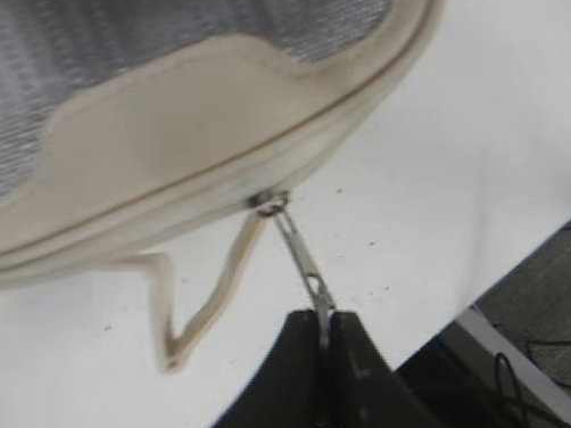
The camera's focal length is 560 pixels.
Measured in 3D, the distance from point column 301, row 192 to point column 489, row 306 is 0.870 meters.
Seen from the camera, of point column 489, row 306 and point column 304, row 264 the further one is point column 489, row 306.
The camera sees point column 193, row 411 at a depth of 0.302 meters.
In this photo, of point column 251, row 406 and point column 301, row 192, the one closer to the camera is point column 251, row 406.
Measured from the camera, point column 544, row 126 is 0.322 meters away.
